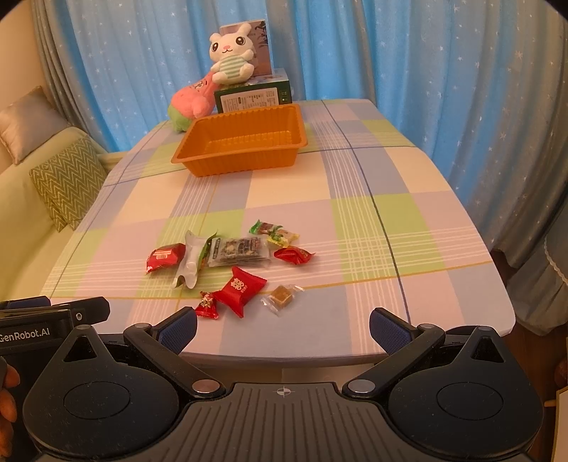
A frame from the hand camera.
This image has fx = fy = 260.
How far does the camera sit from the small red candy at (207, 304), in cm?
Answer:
Roughly 31.3 cm.
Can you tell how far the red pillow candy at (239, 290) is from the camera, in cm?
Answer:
31.1 cm, roughly.
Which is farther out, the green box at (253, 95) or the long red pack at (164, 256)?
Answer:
The green box is further.
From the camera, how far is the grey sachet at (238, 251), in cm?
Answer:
Roughly 36.0 cm.
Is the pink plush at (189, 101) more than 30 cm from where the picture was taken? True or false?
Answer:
true
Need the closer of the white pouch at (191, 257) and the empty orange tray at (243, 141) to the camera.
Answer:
The white pouch is closer.
